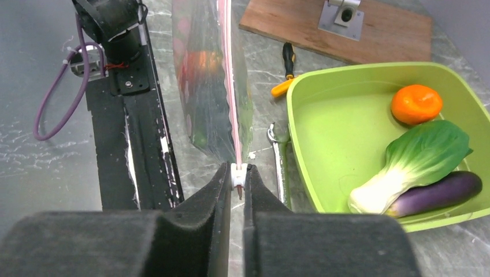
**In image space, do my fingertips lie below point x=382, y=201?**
No

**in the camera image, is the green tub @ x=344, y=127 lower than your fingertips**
No

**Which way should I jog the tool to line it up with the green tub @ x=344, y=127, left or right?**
Right

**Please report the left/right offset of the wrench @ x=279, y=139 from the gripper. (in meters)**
0.061 m right

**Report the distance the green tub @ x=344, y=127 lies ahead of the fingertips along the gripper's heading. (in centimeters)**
Around 24.7 cm

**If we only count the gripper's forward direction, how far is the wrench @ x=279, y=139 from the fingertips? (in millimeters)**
Around 216 mm

